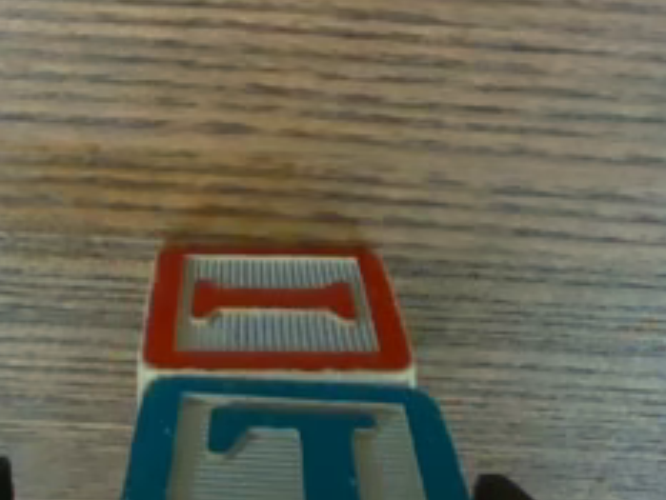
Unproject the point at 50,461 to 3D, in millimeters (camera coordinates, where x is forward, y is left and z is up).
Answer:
(139, 43, -32)

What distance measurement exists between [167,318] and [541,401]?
0.201ft

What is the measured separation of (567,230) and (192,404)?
0.060m

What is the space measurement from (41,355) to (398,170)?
5.7 centimetres

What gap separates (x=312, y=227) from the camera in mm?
125

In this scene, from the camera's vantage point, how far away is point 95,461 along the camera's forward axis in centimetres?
13.9

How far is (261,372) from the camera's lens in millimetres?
98

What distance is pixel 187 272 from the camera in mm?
117

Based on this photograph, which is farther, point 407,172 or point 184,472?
point 407,172

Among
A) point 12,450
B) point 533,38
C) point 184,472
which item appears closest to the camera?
point 184,472

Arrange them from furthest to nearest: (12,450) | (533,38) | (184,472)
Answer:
(12,450) > (533,38) > (184,472)

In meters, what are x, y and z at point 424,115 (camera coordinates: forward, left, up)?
(0.120, -0.011, 0.017)

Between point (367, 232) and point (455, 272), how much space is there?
0.045 feet

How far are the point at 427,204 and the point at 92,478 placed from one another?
0.066m

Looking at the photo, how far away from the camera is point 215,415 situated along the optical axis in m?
0.092

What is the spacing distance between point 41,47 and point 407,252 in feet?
0.181

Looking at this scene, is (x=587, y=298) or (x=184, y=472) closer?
(x=184, y=472)

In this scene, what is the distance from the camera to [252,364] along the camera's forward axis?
9.9 centimetres

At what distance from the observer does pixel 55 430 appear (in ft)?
0.448

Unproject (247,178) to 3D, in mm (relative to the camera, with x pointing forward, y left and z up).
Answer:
(121, 11, 9)

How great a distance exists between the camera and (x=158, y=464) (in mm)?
85

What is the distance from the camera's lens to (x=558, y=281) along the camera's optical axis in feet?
0.433
